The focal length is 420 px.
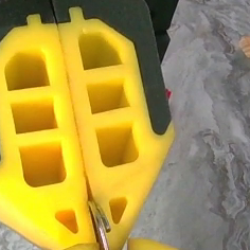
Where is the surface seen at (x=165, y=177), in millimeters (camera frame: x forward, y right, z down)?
(388, 38, 48)

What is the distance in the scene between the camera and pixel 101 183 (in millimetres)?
102

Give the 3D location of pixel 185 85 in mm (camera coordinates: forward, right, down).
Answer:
(486, 71, -47)

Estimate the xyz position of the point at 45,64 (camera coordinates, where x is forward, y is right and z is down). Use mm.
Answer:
(105, -20, -16)

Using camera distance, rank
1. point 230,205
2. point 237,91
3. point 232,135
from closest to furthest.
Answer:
point 230,205
point 232,135
point 237,91

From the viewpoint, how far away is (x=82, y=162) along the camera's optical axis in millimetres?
103

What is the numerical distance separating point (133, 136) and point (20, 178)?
0.099ft

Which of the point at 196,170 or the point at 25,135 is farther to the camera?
the point at 196,170

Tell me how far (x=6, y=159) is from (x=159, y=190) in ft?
0.954

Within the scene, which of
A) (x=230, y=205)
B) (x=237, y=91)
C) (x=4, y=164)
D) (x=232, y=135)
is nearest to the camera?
(x=4, y=164)

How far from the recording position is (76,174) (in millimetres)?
101

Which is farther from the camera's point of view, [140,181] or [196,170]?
[196,170]

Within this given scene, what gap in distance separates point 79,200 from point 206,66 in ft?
1.453

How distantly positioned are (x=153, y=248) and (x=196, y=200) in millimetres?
299

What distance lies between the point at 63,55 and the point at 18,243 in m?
0.248

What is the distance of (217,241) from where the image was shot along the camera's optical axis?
0.352m

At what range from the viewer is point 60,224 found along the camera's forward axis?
9.9 cm

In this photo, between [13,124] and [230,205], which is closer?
[13,124]

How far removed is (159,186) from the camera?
380 millimetres

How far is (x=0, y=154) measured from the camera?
3.84 inches

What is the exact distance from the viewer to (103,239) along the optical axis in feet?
0.321

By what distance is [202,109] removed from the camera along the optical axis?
461 millimetres
